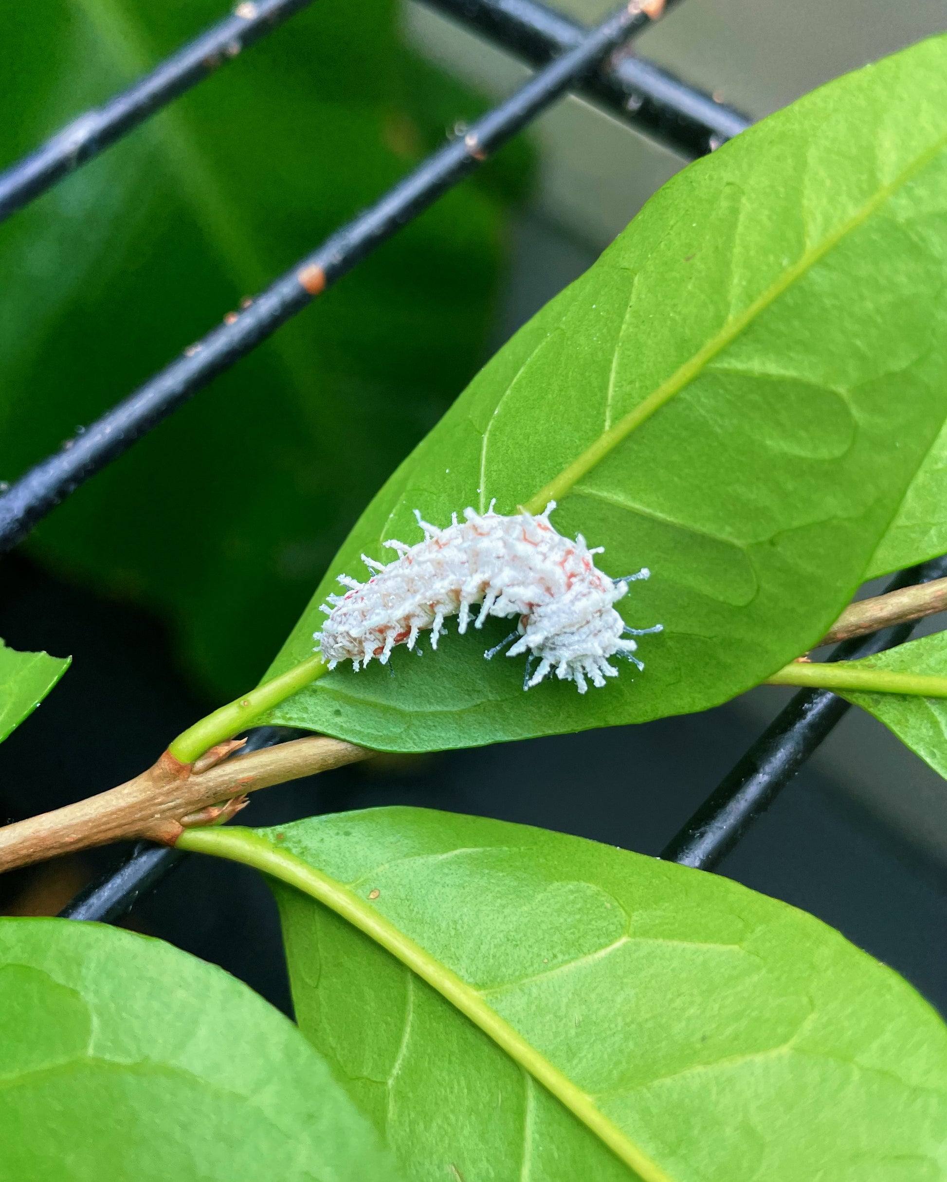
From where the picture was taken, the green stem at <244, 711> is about one hundred seven millimetres away.
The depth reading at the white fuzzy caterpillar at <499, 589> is one hundred nineteen millimetres.
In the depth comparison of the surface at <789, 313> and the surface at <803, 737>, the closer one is the surface at <789, 313>.
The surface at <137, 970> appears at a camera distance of ninety-four millimetres.
